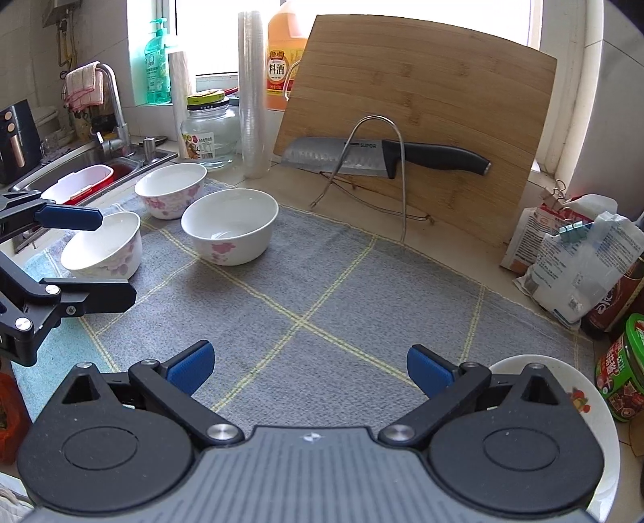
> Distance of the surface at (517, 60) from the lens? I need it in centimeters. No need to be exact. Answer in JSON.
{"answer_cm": 21}
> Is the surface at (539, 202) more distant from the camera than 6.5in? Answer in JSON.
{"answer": true}
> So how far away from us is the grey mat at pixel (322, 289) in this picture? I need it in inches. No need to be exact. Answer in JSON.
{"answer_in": 12}
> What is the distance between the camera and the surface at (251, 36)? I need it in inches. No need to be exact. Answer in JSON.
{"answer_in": 13}
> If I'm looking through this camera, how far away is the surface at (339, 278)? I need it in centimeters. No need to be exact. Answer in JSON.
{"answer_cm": 32}
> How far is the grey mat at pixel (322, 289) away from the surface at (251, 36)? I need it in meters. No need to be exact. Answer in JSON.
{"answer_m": 0.39}
